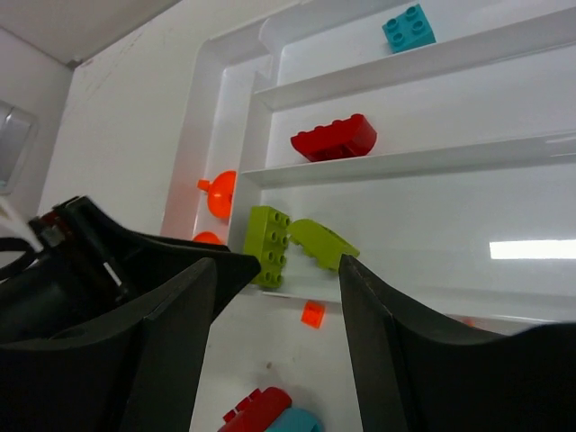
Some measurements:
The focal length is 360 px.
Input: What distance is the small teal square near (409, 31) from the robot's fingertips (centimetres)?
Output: The gap between the jaw tips and the small teal square near (409, 31) is about 22.6 cm.
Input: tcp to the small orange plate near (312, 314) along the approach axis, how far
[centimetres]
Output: The axial distance from the jaws to the small orange plate near (312, 314) is 4.0 cm.
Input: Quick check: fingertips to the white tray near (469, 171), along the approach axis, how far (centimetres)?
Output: The axial distance from the jaws to the white tray is 9.8 cm.
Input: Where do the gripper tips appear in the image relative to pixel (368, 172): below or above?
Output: In the image, the gripper tips are below pixel (368, 172).
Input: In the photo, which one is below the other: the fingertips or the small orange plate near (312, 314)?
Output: In the photo, the small orange plate near (312, 314) is below the fingertips.
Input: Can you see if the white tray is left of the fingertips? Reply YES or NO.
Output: NO
